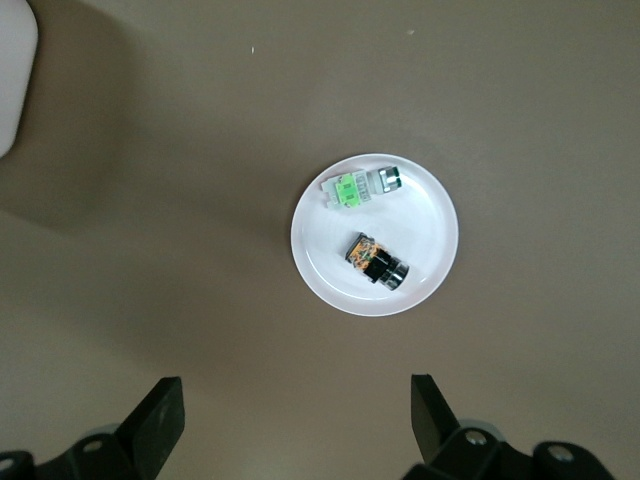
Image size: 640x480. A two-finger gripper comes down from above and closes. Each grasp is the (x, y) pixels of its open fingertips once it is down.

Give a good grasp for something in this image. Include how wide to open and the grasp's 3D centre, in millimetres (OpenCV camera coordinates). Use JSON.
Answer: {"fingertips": [[359, 280], [391, 240]], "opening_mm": 60, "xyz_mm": [60, 22, 444]}

